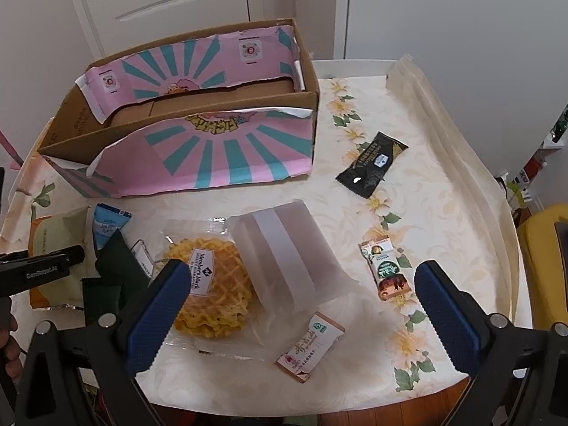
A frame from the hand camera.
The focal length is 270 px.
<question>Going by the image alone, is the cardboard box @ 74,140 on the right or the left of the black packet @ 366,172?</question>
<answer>Left</answer>
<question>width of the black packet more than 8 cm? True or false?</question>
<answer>False</answer>
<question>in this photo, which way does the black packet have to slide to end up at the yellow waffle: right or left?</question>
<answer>Left</answer>
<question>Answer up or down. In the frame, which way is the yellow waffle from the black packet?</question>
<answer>Down</answer>
